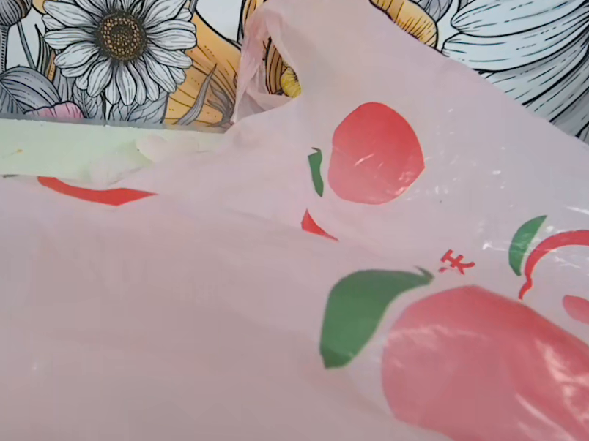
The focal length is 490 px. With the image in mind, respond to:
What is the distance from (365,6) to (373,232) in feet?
0.508

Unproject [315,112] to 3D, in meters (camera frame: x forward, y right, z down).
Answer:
(0.286, 0.009, -0.057)

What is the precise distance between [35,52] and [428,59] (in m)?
0.326

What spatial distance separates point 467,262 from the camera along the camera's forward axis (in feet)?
0.764

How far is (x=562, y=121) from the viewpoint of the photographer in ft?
1.637

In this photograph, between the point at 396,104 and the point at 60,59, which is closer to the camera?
the point at 396,104

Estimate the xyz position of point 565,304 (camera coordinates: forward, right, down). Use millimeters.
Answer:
(222, 109, 33)

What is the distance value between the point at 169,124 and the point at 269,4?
16.1 centimetres

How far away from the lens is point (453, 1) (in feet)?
1.397

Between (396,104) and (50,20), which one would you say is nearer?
(396,104)

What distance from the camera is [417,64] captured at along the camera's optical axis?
0.292 meters

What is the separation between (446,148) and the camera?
263 millimetres

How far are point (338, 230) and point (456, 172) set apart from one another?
6.4 cm

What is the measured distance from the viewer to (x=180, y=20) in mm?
409

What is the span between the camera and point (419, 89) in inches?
11.07

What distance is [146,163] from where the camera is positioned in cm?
37.1
